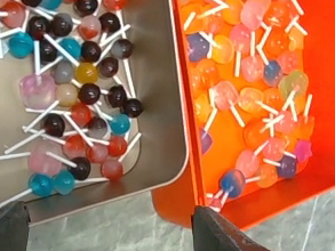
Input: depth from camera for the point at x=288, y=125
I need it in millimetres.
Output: Approximately 407 mm.
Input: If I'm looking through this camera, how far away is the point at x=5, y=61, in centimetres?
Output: Approximately 26.5 cm.
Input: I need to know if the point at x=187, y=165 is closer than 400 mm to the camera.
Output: Yes.
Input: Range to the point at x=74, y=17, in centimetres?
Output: Approximately 29.1 cm.
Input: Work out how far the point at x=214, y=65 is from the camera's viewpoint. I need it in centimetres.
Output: Approximately 35.7 cm.
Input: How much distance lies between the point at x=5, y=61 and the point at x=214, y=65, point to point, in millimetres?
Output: Approximately 162 mm.
